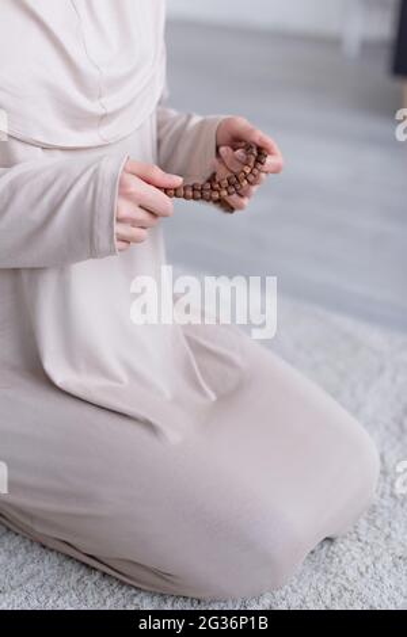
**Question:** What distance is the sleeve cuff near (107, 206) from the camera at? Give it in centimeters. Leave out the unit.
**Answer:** 136.8

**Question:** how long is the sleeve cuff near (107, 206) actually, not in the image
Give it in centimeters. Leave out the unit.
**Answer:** 10.3

